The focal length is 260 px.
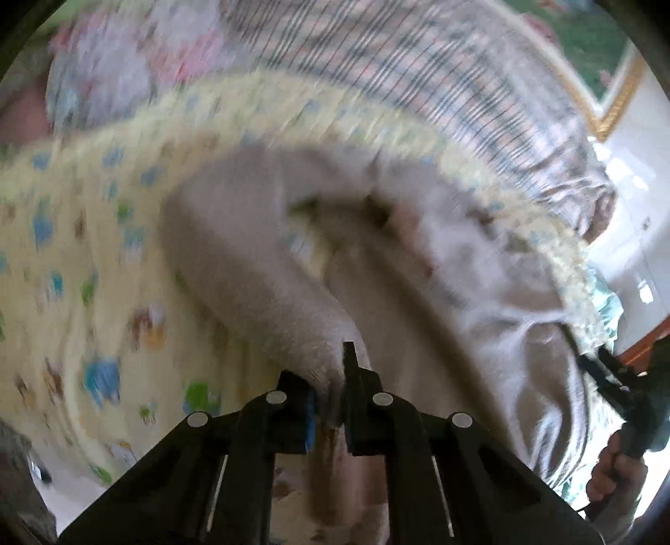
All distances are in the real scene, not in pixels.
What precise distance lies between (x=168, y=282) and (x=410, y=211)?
0.226m

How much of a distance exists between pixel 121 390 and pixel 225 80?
52.0cm

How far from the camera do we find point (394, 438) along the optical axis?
2.42 inches

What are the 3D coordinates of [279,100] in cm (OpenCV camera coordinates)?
(-8.7, -31.2, 36.0)

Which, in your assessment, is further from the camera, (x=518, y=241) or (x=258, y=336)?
(x=518, y=241)

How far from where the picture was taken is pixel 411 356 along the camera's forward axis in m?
0.180

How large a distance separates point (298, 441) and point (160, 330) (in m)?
0.117

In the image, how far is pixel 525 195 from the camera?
1.827ft

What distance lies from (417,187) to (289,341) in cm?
31.1

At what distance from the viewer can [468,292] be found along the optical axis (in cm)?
26.0

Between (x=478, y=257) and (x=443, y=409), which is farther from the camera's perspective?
(x=478, y=257)

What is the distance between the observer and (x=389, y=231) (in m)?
0.239

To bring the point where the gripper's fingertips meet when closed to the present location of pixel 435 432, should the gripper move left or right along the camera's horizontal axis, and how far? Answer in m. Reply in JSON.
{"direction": "right", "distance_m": 0.034}

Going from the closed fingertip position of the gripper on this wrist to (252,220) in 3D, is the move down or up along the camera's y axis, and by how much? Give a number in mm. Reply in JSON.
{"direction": "up", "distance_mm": 78}

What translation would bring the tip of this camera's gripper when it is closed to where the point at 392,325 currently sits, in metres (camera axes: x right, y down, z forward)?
(0.048, -0.002, 0.061)

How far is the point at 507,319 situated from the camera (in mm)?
267

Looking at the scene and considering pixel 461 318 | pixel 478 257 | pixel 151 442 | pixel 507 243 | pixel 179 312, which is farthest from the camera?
pixel 507 243

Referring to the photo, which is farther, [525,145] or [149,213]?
[525,145]

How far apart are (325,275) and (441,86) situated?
54.2 centimetres

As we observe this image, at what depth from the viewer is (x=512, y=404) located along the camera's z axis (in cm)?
19.0

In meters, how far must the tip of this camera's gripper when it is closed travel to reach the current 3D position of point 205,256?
0.092

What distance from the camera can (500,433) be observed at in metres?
0.159

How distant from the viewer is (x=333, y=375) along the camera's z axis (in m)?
0.097

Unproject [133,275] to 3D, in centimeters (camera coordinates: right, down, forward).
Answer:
(-13.6, -0.5, 14.2)

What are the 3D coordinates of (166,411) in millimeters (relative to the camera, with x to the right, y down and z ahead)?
(-93, 73, 113)

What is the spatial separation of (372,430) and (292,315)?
6.5 centimetres

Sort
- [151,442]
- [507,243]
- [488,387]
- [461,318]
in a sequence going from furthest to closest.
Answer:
[507,243], [461,318], [488,387], [151,442]
